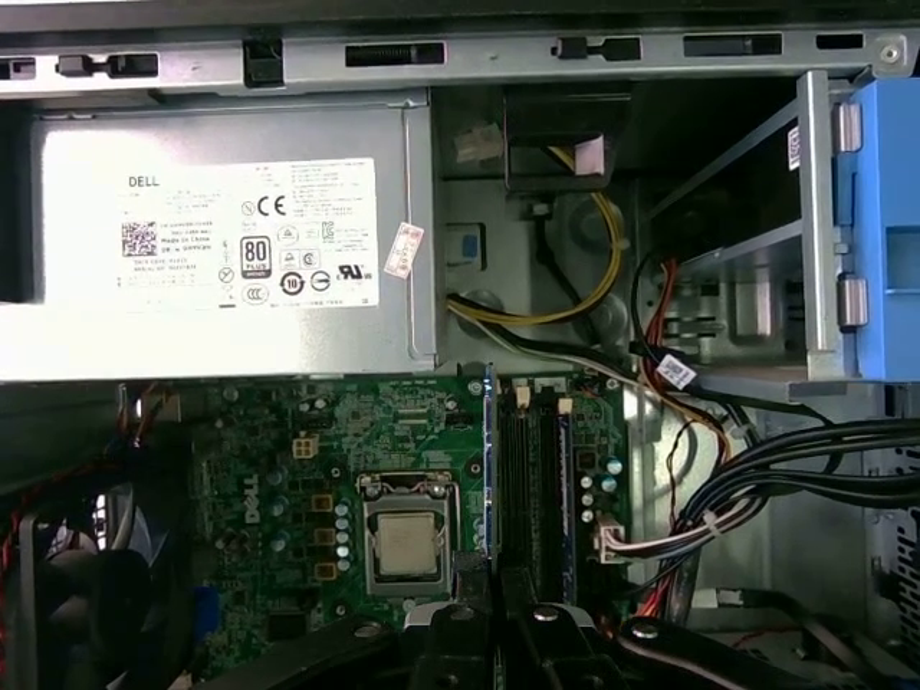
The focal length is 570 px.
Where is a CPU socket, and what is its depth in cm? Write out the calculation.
Pixel: (410, 506)
Opposite edges: (407, 473), (412, 596)
Apparent size = sqrt((412 - 407)**2 + (596 - 473)**2) = 123 px
Real size ~ 6.4 cm
Depth = focal length * real size / apparent size = 570 * 6.4 / 123 = 29.7 cm
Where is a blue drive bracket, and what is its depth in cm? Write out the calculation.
Pixel: (886, 190)
Opposite edges: (886, 81), (886, 380)
Apparent size = 380 - 81 = 299 px
Real size ~ 7.9 cm
Depth = focal length * real size / apparent size = 570 * 7.9 / 299 = 15.1 cm
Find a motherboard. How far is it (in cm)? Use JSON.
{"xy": [339, 492], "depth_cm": 30.4}
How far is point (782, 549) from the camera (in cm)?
31.6
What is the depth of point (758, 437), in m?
0.257
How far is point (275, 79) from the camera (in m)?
0.155
